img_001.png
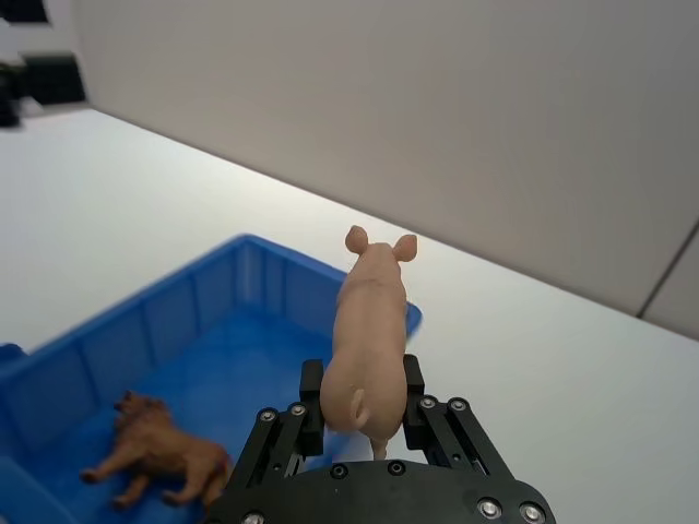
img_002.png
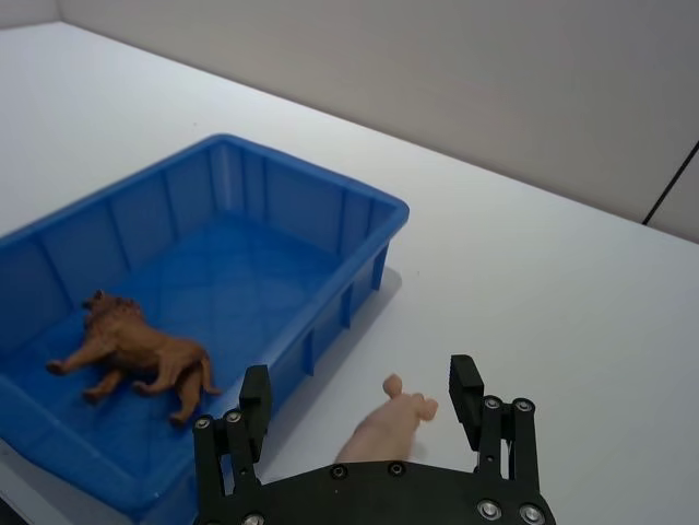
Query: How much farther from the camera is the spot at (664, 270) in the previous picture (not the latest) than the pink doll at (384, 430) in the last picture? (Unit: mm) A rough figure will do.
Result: 246mm
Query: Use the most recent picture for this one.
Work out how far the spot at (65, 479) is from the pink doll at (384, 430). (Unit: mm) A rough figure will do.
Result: 130mm
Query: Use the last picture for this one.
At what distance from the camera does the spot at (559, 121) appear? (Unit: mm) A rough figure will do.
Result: 451mm
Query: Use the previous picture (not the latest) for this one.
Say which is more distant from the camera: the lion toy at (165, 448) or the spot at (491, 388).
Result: the spot at (491, 388)
